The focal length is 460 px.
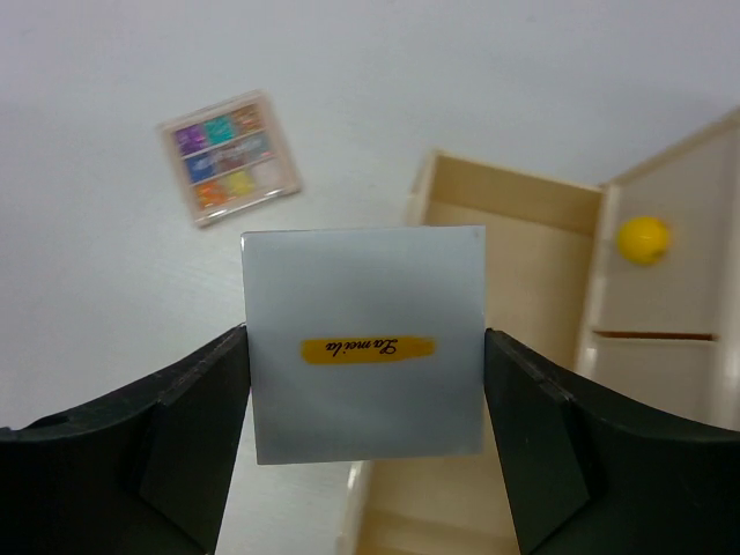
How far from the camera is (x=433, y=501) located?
0.904 ft

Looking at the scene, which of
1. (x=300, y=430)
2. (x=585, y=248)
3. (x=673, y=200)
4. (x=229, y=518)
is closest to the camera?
(x=300, y=430)

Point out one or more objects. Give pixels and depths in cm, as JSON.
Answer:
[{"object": "white card", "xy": [367, 278], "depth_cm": 14.5}, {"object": "yellow knob", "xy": [642, 239], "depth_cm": 19.2}, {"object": "colourful palette", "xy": [229, 156], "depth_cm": 29.4}]

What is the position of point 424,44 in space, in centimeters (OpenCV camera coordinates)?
(4.1, -15.9, 31.2)

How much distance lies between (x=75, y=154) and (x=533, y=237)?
30.0cm

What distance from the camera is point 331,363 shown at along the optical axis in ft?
0.484

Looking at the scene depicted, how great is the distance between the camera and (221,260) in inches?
11.33

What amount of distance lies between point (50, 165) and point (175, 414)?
27.6cm

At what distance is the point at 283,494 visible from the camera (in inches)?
10.79

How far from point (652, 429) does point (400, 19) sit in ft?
1.045

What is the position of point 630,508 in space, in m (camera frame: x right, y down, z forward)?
(0.037, 0.033, 0.063)

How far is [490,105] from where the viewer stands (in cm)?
30.9

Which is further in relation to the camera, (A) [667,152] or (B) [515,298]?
(B) [515,298]

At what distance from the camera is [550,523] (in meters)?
0.091

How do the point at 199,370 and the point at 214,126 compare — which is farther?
the point at 214,126

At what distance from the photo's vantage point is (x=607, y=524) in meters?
0.069

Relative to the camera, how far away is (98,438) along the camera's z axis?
66mm

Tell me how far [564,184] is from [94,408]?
231mm
